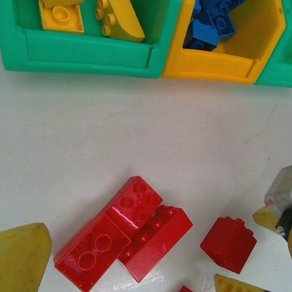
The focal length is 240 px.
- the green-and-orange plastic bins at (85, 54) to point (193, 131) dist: 13.3 cm
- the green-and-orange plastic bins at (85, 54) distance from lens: 18.1 cm
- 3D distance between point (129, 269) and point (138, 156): 9.6 cm
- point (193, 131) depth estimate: 25.6 cm
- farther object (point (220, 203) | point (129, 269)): Point (220, 203)
